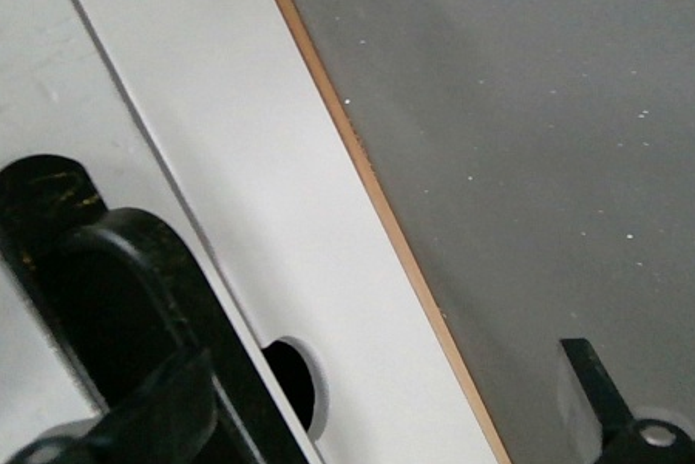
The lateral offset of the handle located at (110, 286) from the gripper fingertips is 6.6cm left.
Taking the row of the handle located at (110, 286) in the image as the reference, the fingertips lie below it.
